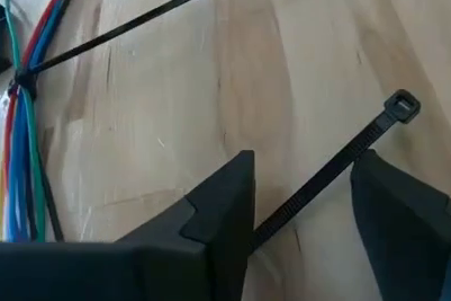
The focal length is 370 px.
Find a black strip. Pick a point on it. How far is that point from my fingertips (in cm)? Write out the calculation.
Where the fingertips would meet: pixel (301, 169), depth ≈ 11.0 cm
Black strip: pixel (402, 109), depth ≈ 10.6 cm
Ahead = object depth - fingertip depth = 10.6 - 11.0 = -0.4 cm
Right of the fingertips ≈ 2.9 cm
Down from the fingertips ≈ -1.8 cm
Distance = √(ahead² + right² + down²) = √((-0.4)² + 2.9² + (-1.8)²) = 3.4 cm
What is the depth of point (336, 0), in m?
0.139
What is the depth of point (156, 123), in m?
0.137
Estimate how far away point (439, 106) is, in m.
0.108
